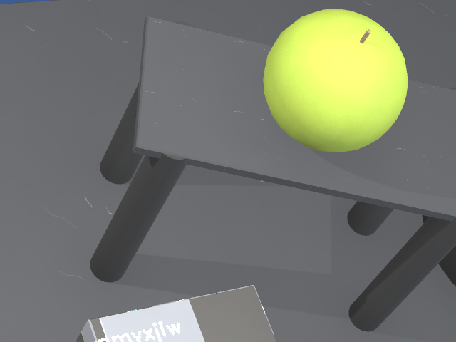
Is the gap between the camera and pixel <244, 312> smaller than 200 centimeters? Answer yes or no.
Yes.
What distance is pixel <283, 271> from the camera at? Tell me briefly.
The distance between the lens and pixel <283, 271> is 97.1 centimeters.
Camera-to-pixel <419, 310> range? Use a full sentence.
Relative to the camera, pixel <419, 310> sits at a depth of 99.1 centimeters.
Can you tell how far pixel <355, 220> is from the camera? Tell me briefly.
The range from the camera to pixel <355, 220> is 100.3 centimeters.
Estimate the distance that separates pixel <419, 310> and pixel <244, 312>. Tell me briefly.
Going straight from pixel <419, 310> to pixel <244, 312> covers 27.6 centimeters.
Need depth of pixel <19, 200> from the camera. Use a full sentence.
From the viewpoint of this photo, pixel <19, 200> is 93.2 centimeters away.
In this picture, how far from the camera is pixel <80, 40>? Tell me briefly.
The photo places pixel <80, 40> at a depth of 101.9 centimeters.
